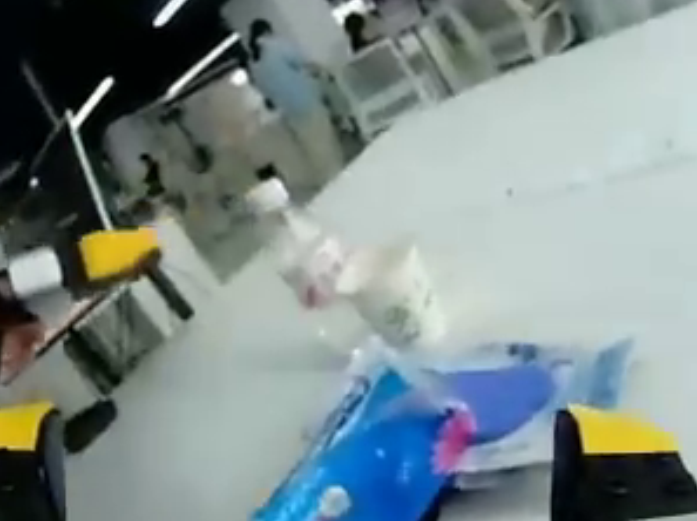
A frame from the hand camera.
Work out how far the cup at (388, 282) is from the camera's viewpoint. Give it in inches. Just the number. 14.9
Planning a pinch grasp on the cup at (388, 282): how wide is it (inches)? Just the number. 2.5
